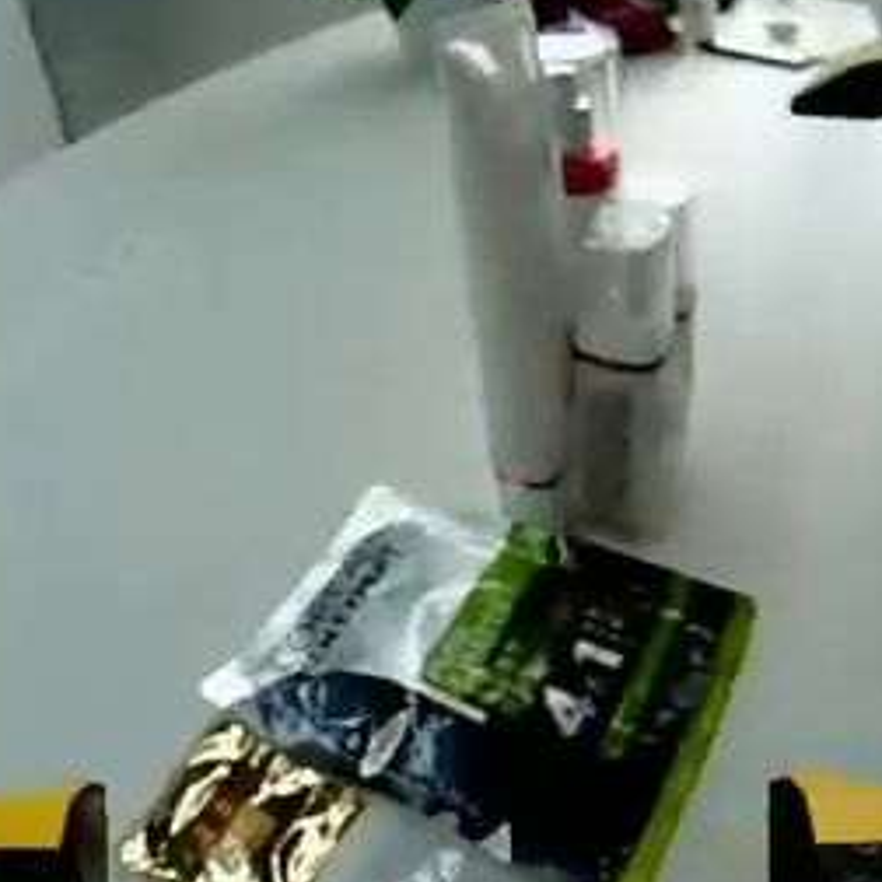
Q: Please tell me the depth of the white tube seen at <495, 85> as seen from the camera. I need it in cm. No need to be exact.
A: 16 cm.
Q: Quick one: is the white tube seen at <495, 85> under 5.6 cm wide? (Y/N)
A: Y.
